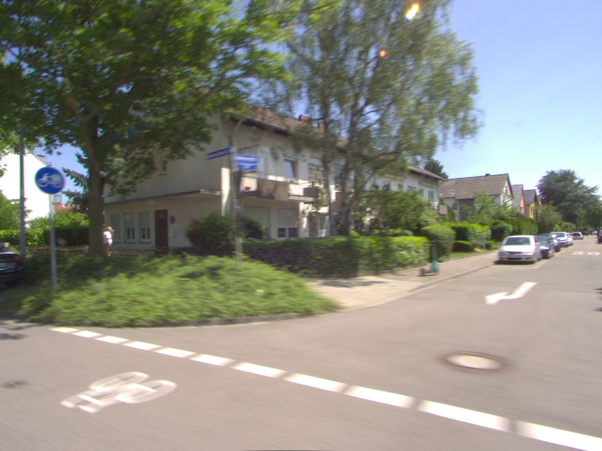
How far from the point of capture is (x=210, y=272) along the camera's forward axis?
26.8 feet

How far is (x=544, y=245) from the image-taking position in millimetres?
23039

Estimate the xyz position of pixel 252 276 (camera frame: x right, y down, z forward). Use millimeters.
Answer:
(-1077, 1087, 8043)

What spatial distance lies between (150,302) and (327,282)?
5897 millimetres

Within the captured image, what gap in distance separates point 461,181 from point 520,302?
5962cm

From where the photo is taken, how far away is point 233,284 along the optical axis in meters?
7.80

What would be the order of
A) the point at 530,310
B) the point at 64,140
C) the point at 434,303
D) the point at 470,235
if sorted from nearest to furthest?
the point at 530,310, the point at 434,303, the point at 64,140, the point at 470,235

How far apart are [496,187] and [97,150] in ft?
194

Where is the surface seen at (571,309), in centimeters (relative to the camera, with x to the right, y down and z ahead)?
(565, 169, 796)

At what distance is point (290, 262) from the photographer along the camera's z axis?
12203 millimetres

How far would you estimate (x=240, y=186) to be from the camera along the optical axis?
8209mm

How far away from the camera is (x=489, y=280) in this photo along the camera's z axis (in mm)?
13208

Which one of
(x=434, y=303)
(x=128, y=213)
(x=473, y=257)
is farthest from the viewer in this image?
(x=473, y=257)

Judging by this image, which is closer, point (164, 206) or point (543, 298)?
point (543, 298)

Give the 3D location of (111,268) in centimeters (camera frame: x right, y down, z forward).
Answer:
(-490, 107, 933)

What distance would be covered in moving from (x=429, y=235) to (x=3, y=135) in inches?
841

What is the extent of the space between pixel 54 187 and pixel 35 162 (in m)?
43.2

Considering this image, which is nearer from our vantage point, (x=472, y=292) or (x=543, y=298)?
(x=543, y=298)

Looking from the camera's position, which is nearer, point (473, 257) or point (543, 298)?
point (543, 298)

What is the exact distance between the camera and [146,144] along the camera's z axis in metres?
10.0

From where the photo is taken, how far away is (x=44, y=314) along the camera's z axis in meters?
6.85

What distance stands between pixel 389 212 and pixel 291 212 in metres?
5.76

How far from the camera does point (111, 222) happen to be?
23608 mm
